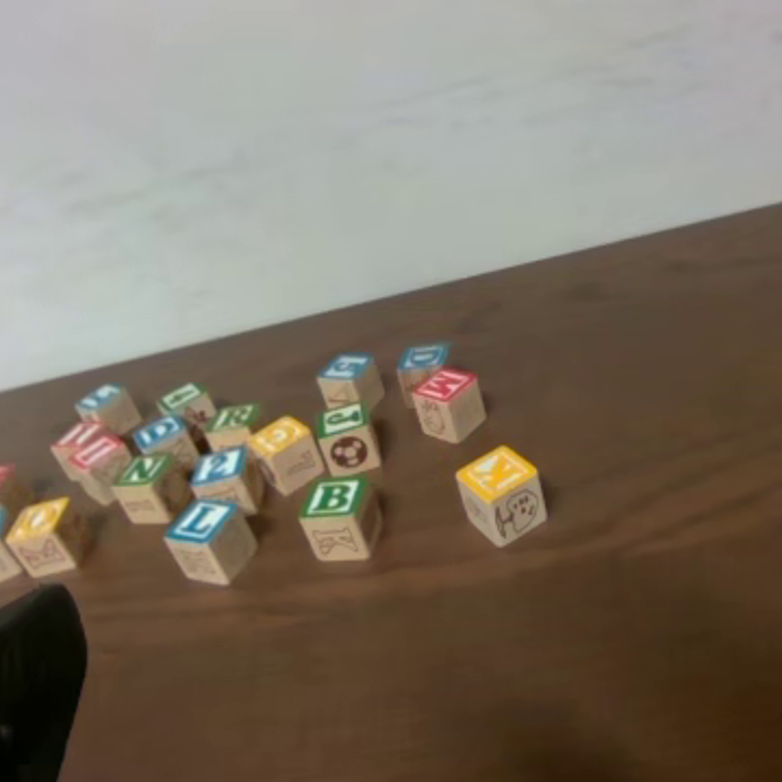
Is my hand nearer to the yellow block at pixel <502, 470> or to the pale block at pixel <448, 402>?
yellow block
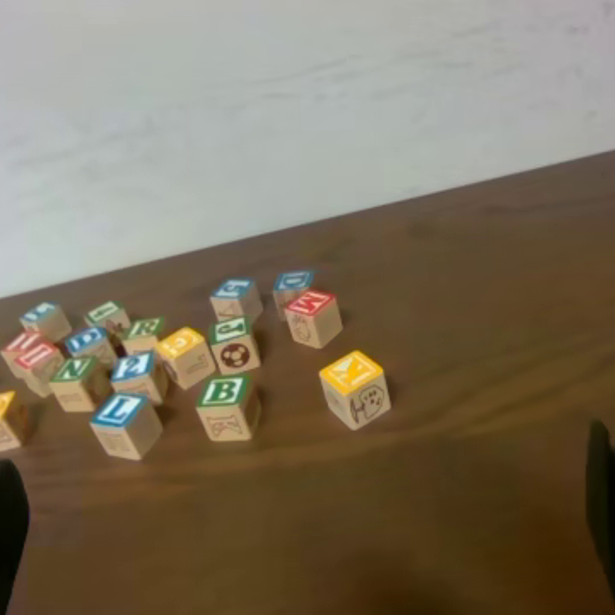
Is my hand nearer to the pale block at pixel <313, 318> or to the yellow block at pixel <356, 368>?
yellow block
